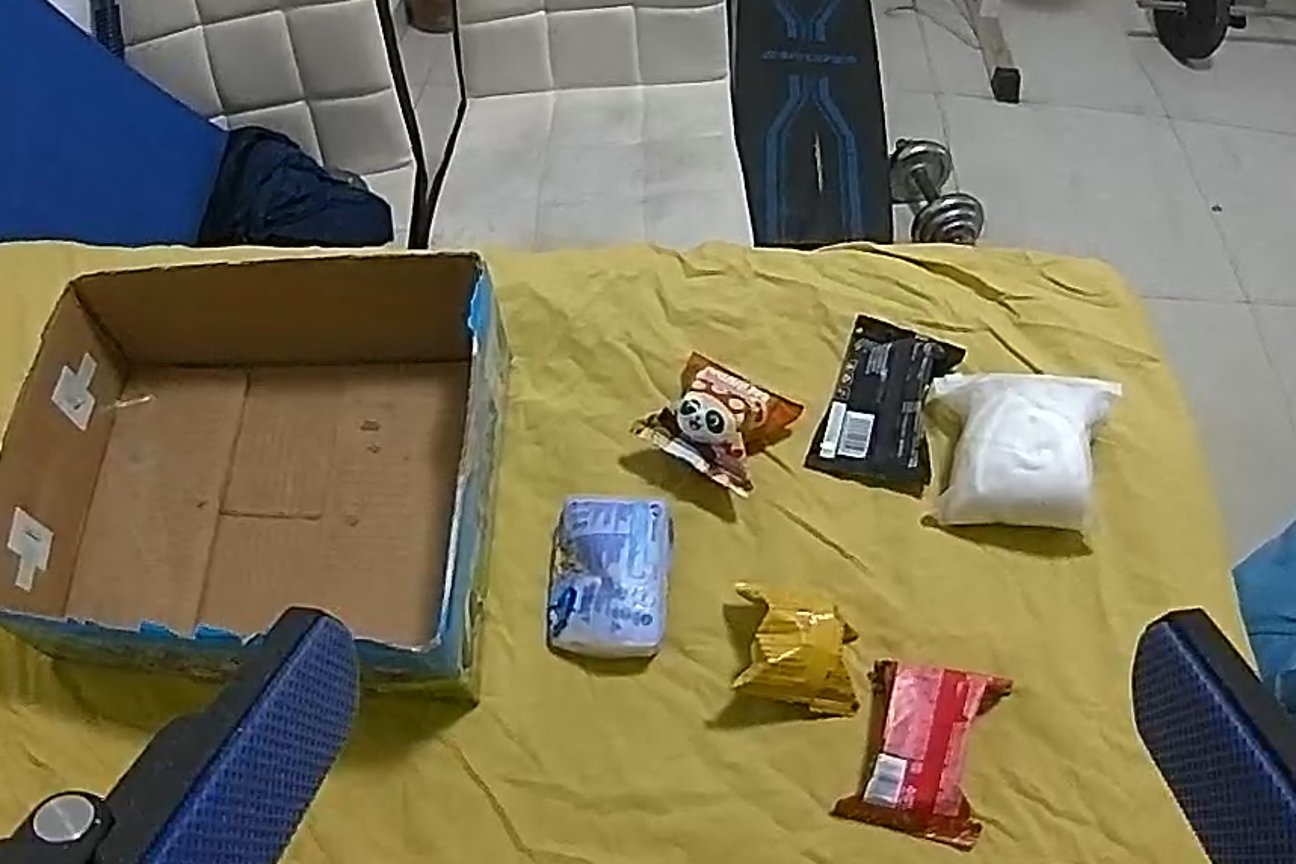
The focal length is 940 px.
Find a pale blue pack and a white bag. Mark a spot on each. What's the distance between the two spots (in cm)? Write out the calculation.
Pale blue pack: at (612, 576), depth: about 53.4 cm
White bag: at (1020, 452), depth: about 56.4 cm
Difference across the image: about 25.9 cm
Depth difference = 56.4 - 53.4 = 3.0 cm
Distance = sqrt(difference across the image^2 + depth difference^2) = sqrt(25.9^2 + 3.0^2) = 26.1 cm
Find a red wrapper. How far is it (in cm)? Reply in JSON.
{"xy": [922, 749], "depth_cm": 47.7}
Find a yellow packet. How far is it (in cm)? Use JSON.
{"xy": [798, 651], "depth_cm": 49.2}
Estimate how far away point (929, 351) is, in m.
0.642
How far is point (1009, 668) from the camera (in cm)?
52.8
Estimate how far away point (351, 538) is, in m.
0.563
